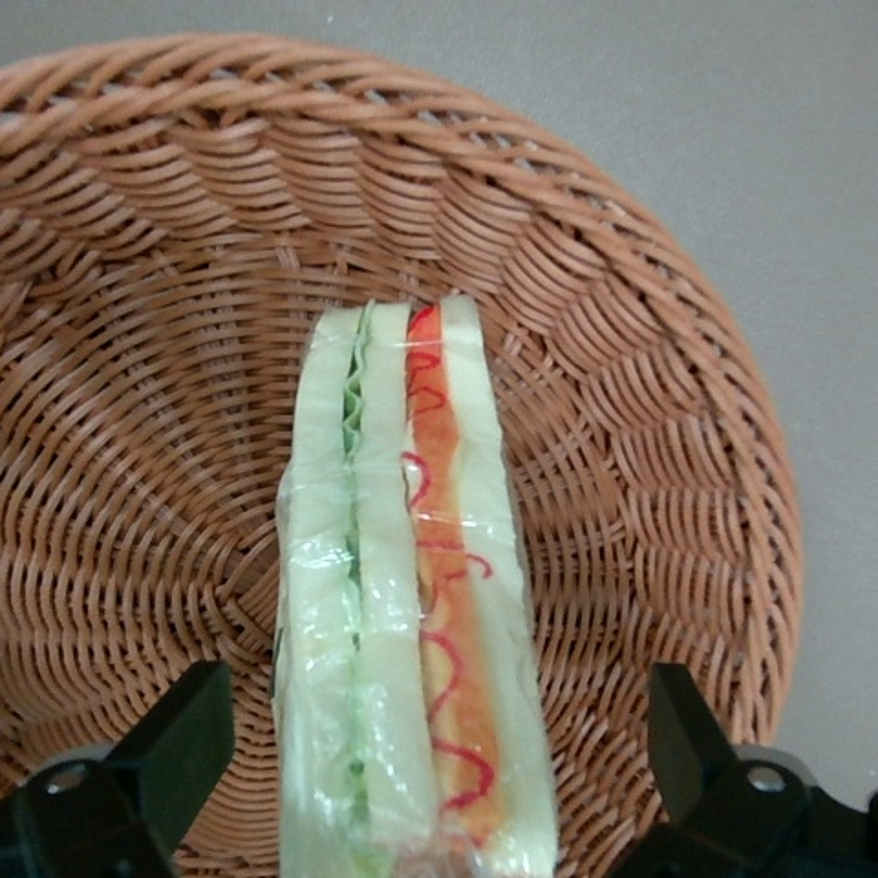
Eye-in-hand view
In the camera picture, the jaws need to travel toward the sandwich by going up.
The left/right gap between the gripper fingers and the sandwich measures 0.7 cm to the left.
